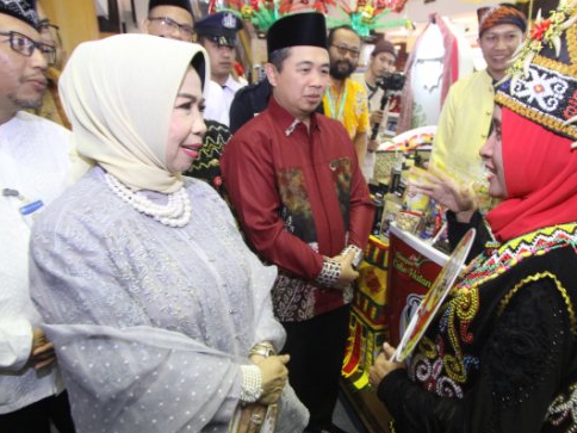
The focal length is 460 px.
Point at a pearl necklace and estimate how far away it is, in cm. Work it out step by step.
Location: (153, 209)
Endpoints: (106, 183), (190, 216)
Size in the image = sqrt((190 - 106)^2 + (216 - 183)^2) = 90 px
Real size: about 15.3 cm
Distance = focal length * real size / size in the image = 460 * 15.3 / 90 = 78.2 cm
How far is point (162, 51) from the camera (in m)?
0.761
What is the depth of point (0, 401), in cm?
89.1
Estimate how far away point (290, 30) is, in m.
1.260
